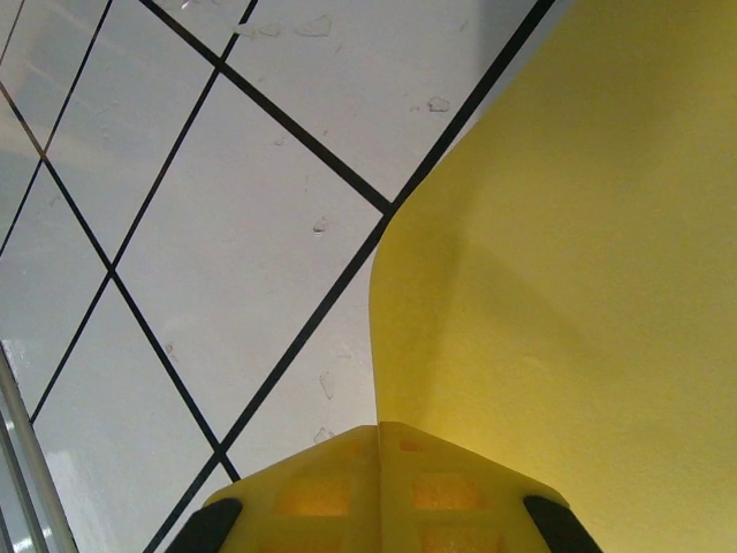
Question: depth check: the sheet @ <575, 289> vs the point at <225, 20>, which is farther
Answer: The point at <225, 20>

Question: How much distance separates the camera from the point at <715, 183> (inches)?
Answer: 3in

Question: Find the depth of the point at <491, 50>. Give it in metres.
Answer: 0.11m

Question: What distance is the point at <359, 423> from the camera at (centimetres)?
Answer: 13cm

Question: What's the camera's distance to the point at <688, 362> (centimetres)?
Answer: 9cm

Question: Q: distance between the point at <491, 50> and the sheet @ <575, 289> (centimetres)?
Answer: 6cm

